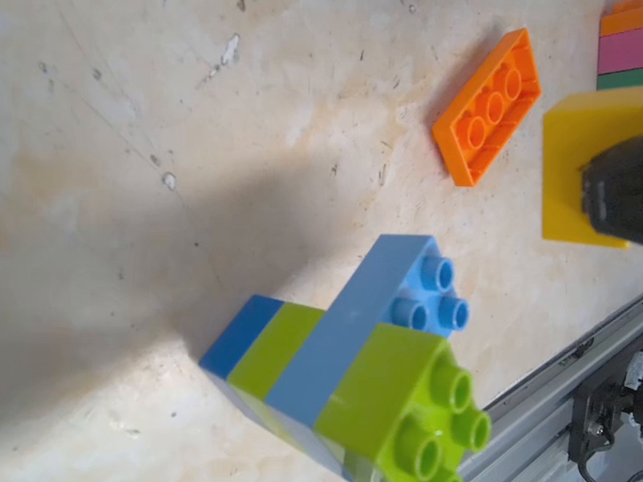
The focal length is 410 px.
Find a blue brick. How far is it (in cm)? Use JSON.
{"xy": [258, 312], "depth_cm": 14.0}
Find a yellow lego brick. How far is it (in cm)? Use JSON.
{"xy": [590, 121], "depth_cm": 9.1}
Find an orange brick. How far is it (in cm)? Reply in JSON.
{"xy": [475, 127], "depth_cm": 18.5}
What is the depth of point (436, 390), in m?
0.096
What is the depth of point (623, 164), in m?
0.086
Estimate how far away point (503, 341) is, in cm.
25.2
